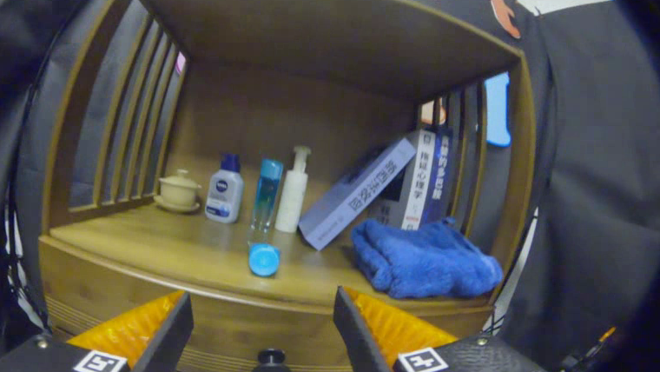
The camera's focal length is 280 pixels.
> I want to know how far the point at (180, 56) is from the camera. Measure in cm.
49.0
> Does the gap between the lens and the point at (445, 64) exceed 65 cm? (yes/no)
no
> At what distance from the camera does the point at (292, 191) appear, in cm?
53.1
> How far back from the point at (443, 233) is the point at (346, 56) along the optical axis, in cm?
6.0
